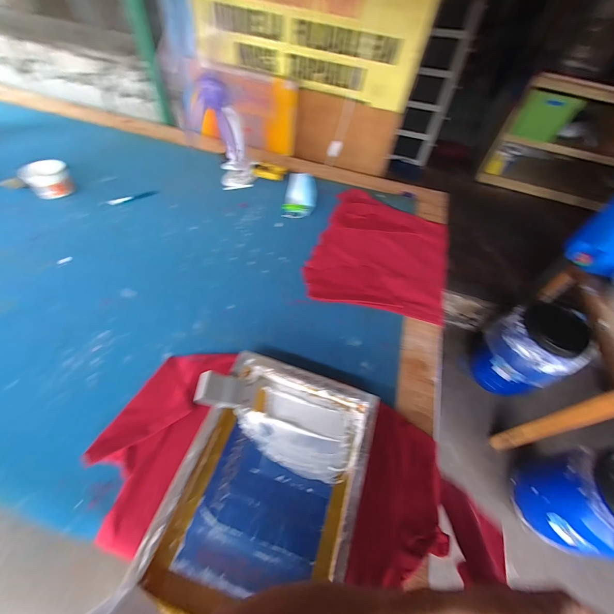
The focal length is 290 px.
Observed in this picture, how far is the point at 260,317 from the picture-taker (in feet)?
2.366

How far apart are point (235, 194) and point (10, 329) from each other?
0.700 m

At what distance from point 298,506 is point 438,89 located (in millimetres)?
2772

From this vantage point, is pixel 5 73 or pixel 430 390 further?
pixel 5 73

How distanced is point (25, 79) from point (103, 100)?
40.4cm

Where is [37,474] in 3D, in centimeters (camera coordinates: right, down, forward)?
(-46.7, 29.0, 50.5)

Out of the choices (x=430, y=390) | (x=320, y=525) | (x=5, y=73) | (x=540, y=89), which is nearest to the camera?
(x=320, y=525)

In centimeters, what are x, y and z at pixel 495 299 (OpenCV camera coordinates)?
(108.6, -4.3, 168.2)

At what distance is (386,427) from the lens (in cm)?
56.7

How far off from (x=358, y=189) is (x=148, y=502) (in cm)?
107.9

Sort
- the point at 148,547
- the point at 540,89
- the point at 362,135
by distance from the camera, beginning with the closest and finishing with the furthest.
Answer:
1. the point at 148,547
2. the point at 362,135
3. the point at 540,89

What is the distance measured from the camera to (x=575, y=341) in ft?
4.740

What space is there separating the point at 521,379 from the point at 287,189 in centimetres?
138.5

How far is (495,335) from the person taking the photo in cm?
142.4

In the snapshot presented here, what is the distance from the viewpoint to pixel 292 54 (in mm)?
1025

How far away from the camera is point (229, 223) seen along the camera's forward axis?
0.919 meters

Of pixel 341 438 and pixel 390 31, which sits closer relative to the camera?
pixel 341 438

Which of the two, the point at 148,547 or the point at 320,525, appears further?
the point at 320,525

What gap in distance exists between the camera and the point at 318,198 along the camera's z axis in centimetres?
101.2

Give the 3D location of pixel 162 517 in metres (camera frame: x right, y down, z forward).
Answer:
(-0.222, 0.321, 0.446)

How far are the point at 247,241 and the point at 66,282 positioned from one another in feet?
1.544

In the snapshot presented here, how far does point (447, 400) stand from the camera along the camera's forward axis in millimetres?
1506

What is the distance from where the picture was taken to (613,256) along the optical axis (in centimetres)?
104.0
